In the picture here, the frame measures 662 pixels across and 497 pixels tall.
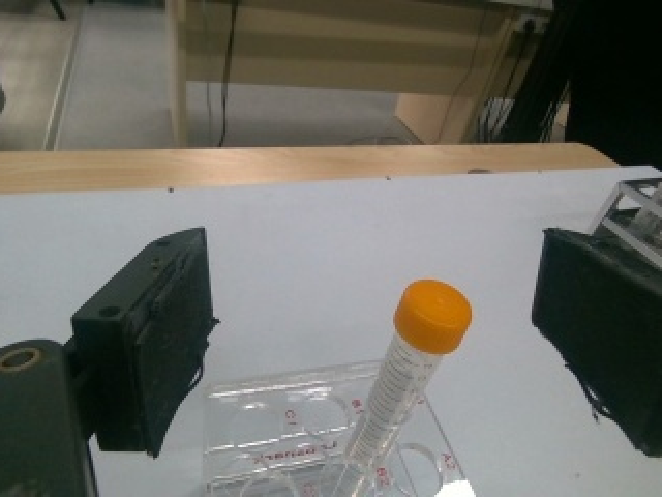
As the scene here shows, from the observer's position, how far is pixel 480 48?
1642 millimetres

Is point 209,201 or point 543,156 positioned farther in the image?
point 543,156

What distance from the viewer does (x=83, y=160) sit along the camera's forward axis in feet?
1.324

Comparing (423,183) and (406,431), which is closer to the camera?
(406,431)

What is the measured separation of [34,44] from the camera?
237.4 centimetres

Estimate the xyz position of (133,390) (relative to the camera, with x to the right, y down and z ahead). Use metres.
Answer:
(-0.029, 0.021, 0.066)

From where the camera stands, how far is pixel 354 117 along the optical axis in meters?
2.336

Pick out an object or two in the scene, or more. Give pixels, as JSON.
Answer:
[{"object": "clear plate", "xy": [323, 435]}]

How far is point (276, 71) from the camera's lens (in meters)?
1.500

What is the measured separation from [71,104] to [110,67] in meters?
0.502

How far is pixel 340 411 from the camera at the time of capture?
155 mm

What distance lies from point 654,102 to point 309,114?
1474 millimetres

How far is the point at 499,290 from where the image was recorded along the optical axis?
1.096 ft

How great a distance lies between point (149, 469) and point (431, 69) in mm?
1688

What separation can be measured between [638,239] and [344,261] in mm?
224

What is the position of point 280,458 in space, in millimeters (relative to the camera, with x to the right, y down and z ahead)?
(-16, 65, 139)

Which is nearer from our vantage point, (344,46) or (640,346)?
(640,346)

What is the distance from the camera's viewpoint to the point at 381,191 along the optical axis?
415 mm
